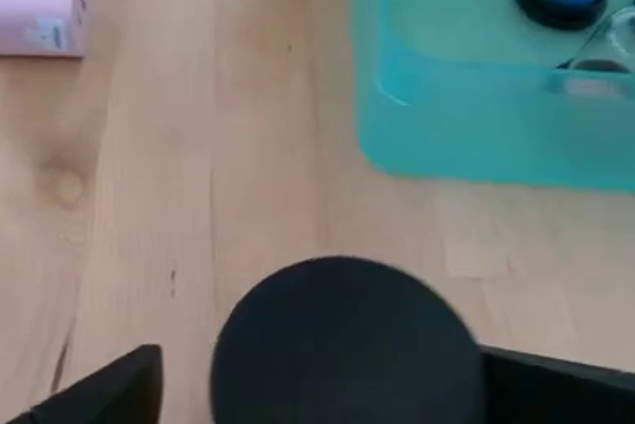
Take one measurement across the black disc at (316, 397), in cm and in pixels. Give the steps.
Real span ≈ 4.4 cm
Endpoints: (211, 397), (483, 397)
Span in the image = 483 − 211 = 272 px
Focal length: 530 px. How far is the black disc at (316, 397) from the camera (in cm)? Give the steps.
Distance from the camera = focal length × real span ÷ span in the image = 530 × 4.4 ÷ 272 = 8.6 cm
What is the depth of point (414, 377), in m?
0.09
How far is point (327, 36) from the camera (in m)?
0.26
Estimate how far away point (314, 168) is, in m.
0.23
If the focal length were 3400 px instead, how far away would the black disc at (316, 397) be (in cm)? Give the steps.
Distance from the camera = focal length × real span ÷ span in the image = 3400 × 4.4 ÷ 272 = 55.0 cm
